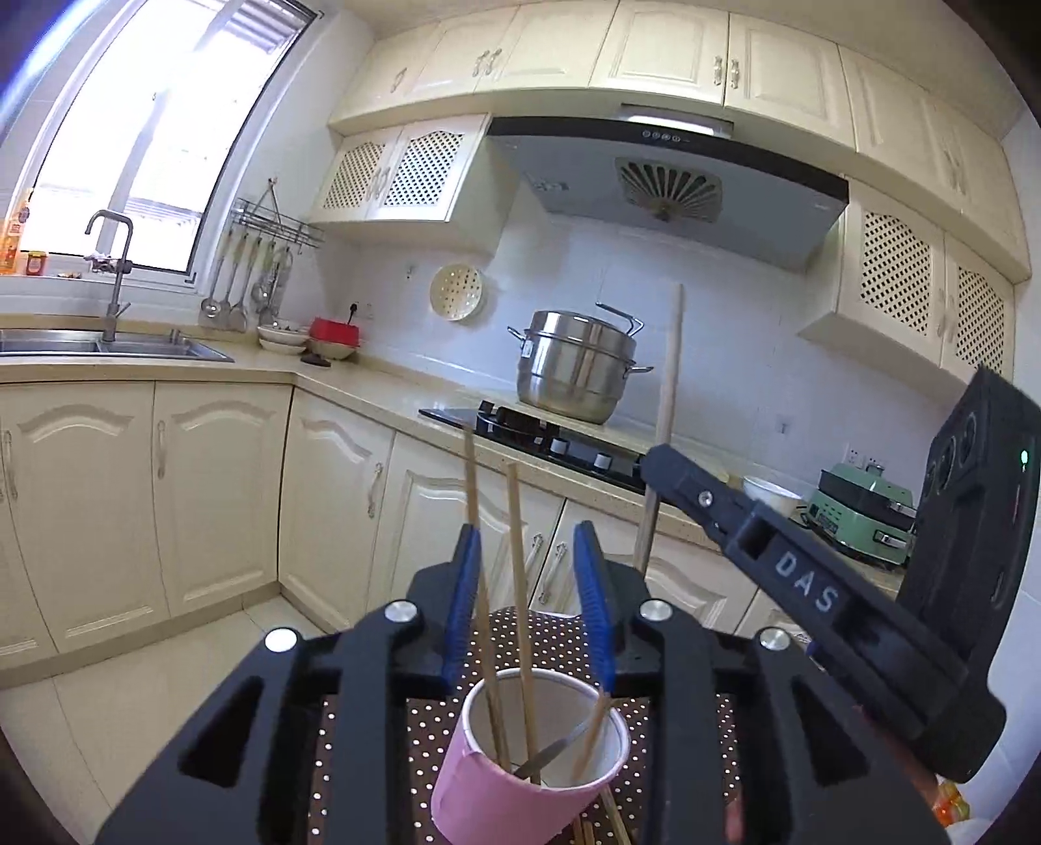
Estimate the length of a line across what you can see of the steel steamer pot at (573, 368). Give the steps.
True size ≈ 29.0 cm
Edge pixels: (517, 374), (634, 358)
Size in pixels = √((634 - 517)² + (374 - 358)²) = 118 px
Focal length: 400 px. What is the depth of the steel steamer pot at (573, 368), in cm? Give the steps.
Distance from the camera = focal length × true size / size in pixels = 400 × 29.0 / 118 = 98.3 cm
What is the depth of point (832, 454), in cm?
98.3
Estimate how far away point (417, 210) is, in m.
1.11
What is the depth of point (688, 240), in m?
1.10
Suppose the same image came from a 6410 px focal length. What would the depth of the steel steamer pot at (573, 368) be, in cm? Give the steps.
Distance from the camera = focal length × true size / size in pixels = 6410 × 29.0 / 118 = 1575.3 cm
